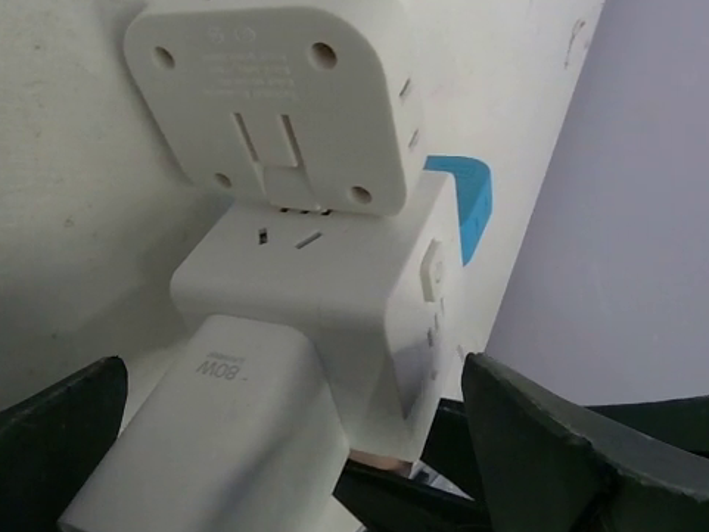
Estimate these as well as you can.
Operator: does the surface at column 148, row 182 sit closer to the lens than the white charger at column 214, row 462 does
True or false?
Robot: false
Operator: What's the camera depth reading for the square white adapter at column 273, row 86?
Robot: roughly 4.6 in
Operator: Tell me the distance between the camera and the surface at column 131, row 529.
Robot: roughly 3.8 in
